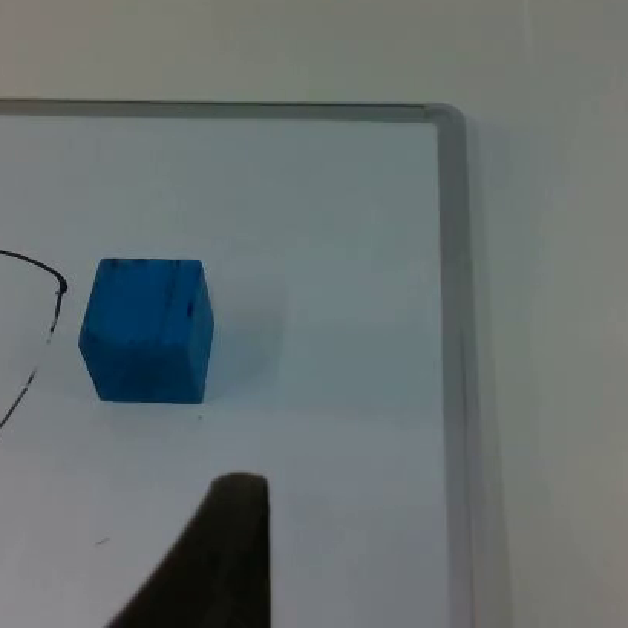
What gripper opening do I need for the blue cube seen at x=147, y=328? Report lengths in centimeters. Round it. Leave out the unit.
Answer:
6
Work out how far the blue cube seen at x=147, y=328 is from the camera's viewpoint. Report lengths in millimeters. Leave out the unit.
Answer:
413
